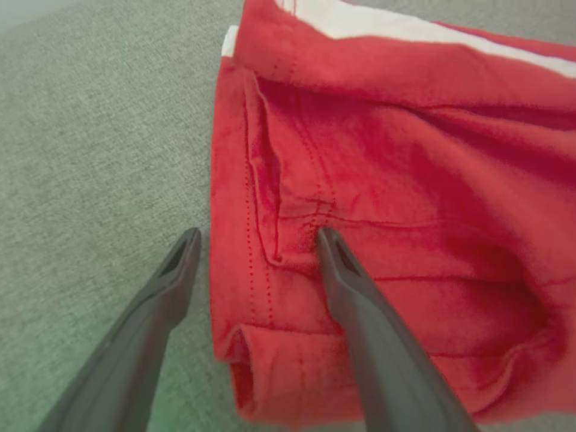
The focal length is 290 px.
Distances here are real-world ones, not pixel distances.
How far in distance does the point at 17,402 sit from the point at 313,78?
139 millimetres

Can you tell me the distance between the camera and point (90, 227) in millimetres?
95

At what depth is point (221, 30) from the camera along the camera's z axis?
146 millimetres

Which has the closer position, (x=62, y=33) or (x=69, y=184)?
(x=69, y=184)

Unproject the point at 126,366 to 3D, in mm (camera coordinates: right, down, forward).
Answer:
(-35, 33, 57)

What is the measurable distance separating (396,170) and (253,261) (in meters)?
0.065

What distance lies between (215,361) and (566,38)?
289mm

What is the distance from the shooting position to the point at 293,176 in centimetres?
10.8

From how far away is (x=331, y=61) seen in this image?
0.335ft

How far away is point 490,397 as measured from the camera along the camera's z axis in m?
0.093

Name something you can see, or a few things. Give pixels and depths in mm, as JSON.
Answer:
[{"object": "red cloth", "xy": [413, 180], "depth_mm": 115}]

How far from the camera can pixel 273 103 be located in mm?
118

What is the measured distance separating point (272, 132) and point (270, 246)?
45 mm

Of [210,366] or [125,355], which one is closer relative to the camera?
[125,355]

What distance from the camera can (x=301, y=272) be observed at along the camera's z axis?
4.02 inches

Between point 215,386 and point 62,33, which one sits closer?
point 215,386

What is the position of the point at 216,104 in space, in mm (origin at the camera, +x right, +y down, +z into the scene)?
(-30, -47, 122)

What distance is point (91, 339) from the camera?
3.23 inches
